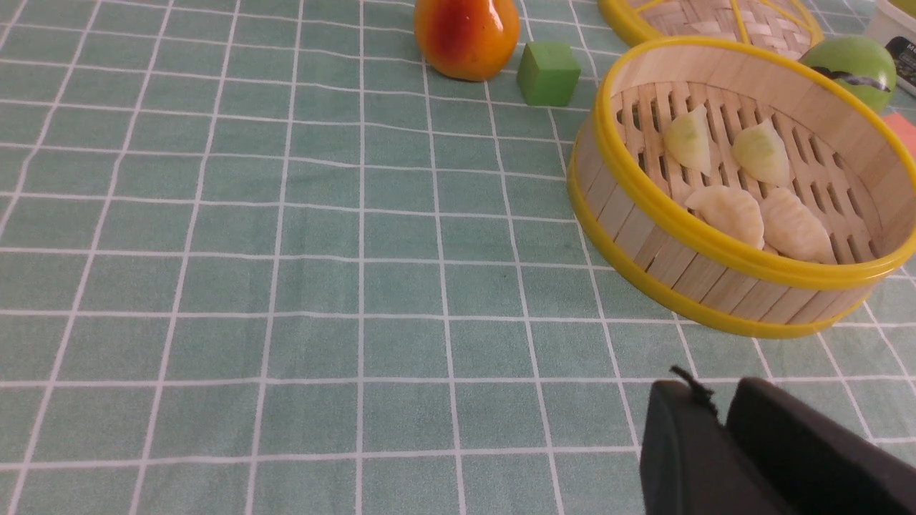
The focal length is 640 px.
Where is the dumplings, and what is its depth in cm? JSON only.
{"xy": [726, 211], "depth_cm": 39.2}
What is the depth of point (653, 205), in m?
0.37
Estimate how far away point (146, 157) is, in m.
0.41
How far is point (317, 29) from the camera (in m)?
0.52
